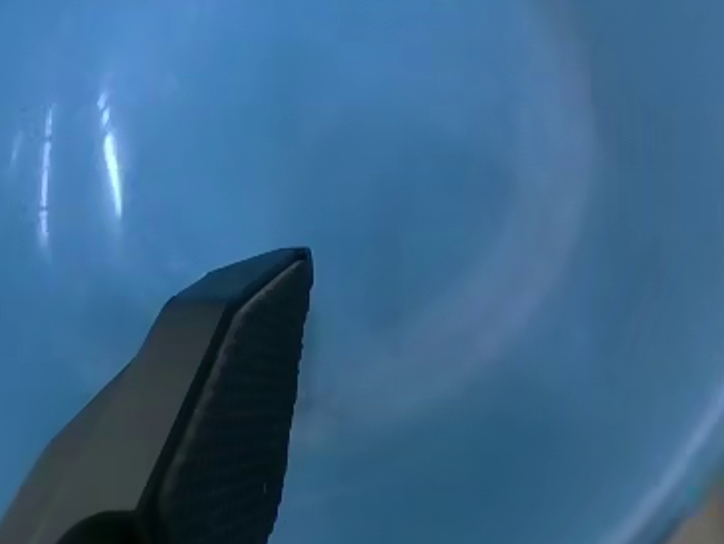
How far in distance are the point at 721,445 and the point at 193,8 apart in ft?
0.347

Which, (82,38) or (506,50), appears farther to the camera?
(82,38)

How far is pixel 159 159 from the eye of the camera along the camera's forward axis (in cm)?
13.0

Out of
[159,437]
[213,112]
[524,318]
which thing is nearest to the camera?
[159,437]

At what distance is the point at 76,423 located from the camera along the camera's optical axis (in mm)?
69

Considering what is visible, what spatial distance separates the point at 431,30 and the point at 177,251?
0.174 feet

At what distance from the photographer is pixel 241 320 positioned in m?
0.079

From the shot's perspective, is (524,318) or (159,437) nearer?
(159,437)

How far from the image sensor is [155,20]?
132mm

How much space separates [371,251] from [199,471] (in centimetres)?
5.2

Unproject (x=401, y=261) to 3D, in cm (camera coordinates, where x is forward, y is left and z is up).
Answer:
(11.2, -0.6, 0.2)

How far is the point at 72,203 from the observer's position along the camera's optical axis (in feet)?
0.440

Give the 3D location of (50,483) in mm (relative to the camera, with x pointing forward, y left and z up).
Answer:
(65, 23, -16)

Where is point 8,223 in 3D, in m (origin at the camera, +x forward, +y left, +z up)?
(0.133, 0.056, 0.008)

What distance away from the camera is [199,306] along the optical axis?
80mm

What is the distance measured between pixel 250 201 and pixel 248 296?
42mm

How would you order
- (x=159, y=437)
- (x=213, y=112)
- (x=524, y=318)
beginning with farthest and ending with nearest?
(x=213, y=112) > (x=524, y=318) > (x=159, y=437)

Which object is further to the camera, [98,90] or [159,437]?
[98,90]

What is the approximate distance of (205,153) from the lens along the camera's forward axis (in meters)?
0.126

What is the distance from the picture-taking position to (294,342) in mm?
94

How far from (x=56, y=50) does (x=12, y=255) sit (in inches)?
1.35

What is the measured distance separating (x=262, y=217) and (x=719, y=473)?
79 mm

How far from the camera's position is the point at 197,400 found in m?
0.069
